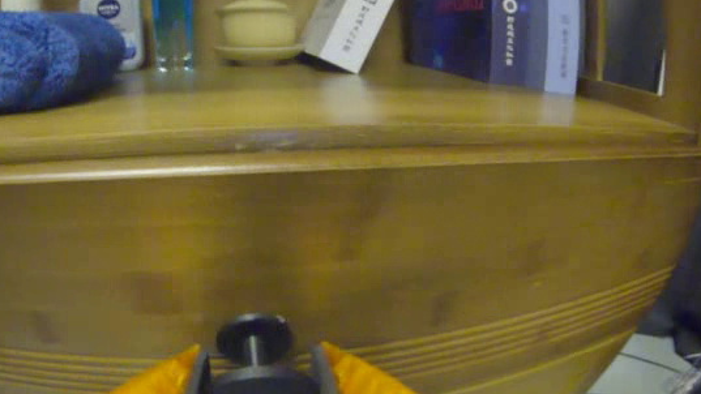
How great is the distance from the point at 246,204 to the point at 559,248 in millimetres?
136

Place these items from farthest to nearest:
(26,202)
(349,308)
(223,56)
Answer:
(223,56), (349,308), (26,202)

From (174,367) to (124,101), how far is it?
141mm

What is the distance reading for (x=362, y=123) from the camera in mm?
140

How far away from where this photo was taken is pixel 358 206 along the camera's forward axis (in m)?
0.137

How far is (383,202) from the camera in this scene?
0.139 metres

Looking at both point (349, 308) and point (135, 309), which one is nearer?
point (135, 309)

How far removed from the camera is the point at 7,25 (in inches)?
5.29

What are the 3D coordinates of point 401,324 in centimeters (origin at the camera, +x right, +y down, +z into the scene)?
(2.2, 5.7, 16.2)

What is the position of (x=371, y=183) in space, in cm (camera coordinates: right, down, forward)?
(0.7, -0.5, 13.5)

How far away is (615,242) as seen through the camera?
18.9 cm

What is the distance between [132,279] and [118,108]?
0.285 feet

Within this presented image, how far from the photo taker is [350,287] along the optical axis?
14.9 centimetres

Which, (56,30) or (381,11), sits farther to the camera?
(381,11)

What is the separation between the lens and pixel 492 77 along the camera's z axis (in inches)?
12.16

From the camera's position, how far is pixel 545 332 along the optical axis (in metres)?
0.197

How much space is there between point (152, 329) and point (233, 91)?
13.4 centimetres
